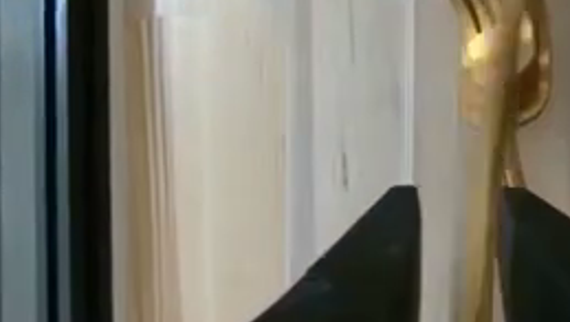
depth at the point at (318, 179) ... 24.5 cm
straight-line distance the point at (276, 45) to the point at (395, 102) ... 5.0 cm
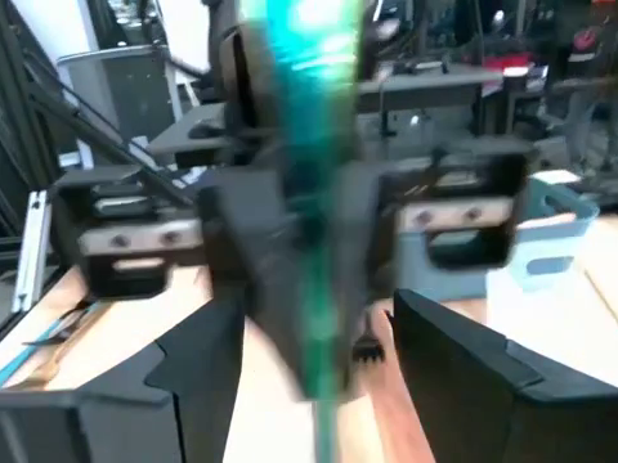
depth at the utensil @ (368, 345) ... 36.2 cm
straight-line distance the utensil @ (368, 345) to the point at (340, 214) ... 25.2 cm
